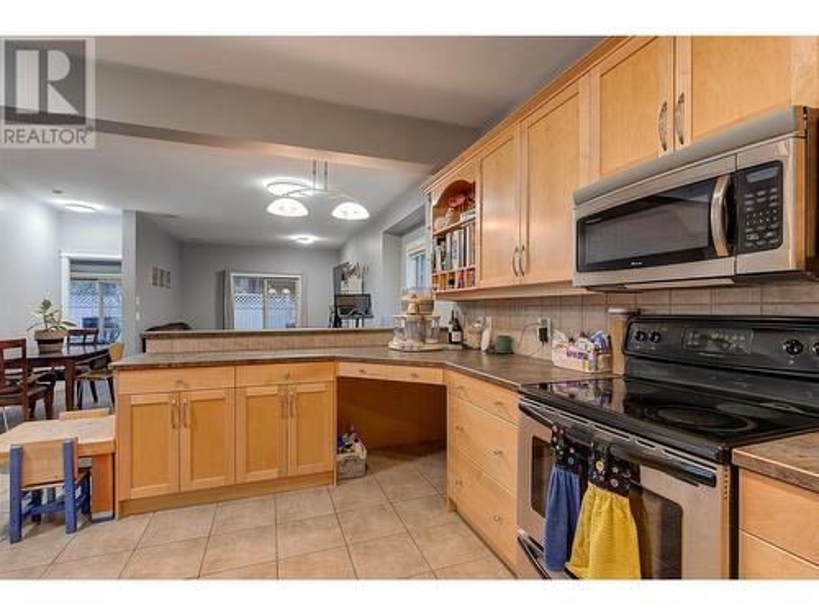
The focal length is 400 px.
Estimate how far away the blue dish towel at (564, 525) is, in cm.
127.5
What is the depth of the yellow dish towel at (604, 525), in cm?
106.3
